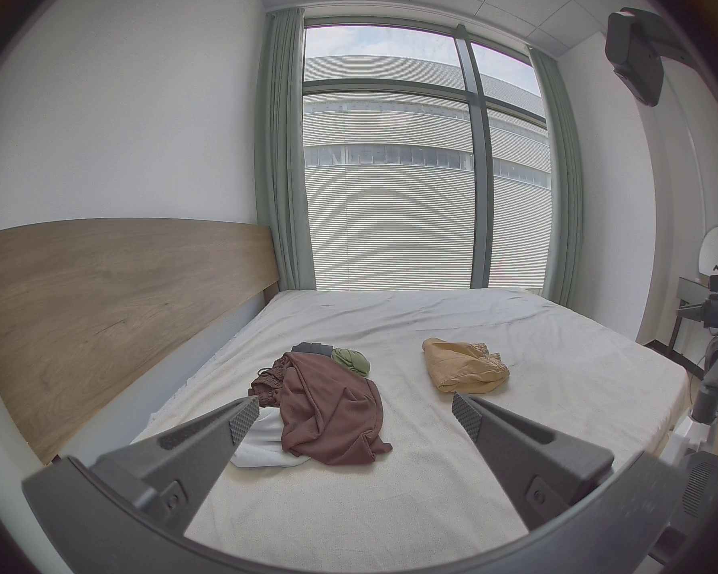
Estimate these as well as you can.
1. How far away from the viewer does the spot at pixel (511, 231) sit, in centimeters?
~149.1 cm
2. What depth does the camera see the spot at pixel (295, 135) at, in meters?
~1.168 m
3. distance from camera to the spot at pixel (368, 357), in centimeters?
~66.3 cm
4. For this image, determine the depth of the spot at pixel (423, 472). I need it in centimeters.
~28.2 cm
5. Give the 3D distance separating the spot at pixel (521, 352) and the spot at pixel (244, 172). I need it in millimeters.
~1658 mm
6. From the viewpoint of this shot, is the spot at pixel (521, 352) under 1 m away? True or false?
true
